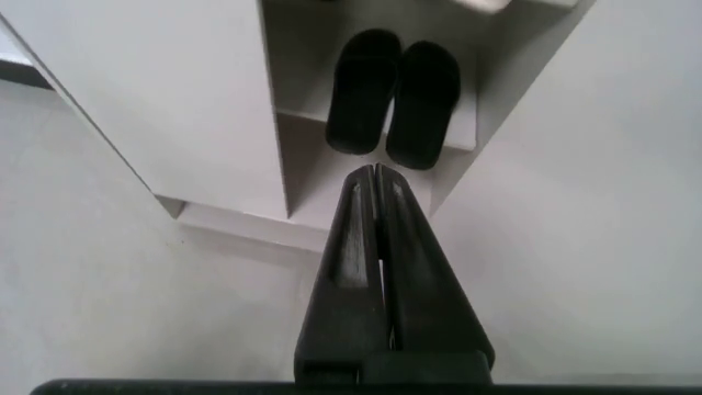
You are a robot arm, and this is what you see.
- In this picture, how far from the camera is point (179, 154)? Round it.
- 21 in
- In this picture, how far from the camera is point (261, 255)? Round it.
- 35 in
- In this picture, how far from the camera is point (83, 156)? Round it.
- 40 in
- In this picture, how far from the camera is point (57, 277)? Round it.
- 34 in
- In this picture, how far from the camera is point (56, 32)? Round it.
- 15 in
- In this picture, how far from the camera is point (147, 170)? Round it.
- 23 in
